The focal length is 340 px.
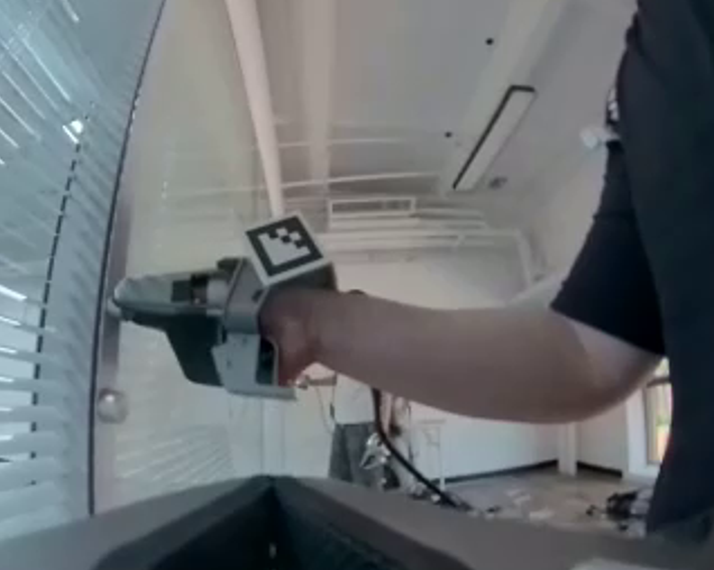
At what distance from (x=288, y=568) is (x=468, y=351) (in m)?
0.225

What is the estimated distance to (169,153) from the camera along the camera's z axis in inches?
18.04

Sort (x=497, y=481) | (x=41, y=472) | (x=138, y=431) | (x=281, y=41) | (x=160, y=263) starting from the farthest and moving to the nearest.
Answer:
(x=497, y=481) > (x=281, y=41) > (x=160, y=263) > (x=138, y=431) > (x=41, y=472)

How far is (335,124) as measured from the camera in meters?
3.215

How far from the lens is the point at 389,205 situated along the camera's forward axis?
3.871 meters

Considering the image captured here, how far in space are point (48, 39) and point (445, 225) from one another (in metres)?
4.104

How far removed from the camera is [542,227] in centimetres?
416.0

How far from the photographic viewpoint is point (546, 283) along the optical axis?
3.743 m

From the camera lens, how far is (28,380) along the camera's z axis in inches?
6.22

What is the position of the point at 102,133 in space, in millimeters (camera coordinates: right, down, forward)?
(-252, -168, 271)

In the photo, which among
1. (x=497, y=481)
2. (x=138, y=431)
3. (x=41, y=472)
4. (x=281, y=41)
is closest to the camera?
(x=41, y=472)

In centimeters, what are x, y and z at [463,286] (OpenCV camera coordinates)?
(131.0, 0.7, 429.3)

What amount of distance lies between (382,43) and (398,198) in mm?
1625

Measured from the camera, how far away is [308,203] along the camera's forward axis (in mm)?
3966

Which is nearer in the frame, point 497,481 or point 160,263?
point 160,263

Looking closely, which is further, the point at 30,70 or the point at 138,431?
the point at 138,431

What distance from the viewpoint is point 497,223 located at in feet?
13.984

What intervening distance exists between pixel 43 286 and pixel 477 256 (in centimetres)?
462.0

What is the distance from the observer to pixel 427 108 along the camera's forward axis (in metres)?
3.185

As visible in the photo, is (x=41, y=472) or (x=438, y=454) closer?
(x=41, y=472)

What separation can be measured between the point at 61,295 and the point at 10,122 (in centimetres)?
14.4

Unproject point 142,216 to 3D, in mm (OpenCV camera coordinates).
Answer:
(-257, -91, 356)

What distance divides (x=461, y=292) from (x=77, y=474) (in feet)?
14.216
